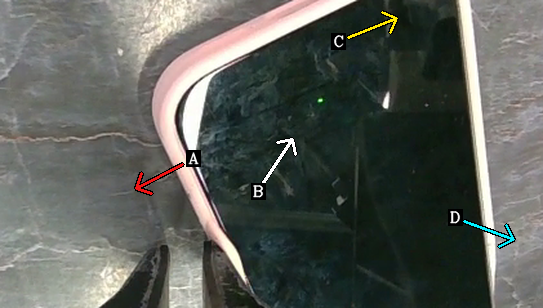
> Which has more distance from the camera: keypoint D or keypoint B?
keypoint D
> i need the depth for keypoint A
5.3in
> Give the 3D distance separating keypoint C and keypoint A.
2.9in
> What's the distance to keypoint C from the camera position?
5.3in
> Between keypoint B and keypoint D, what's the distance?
4.3in
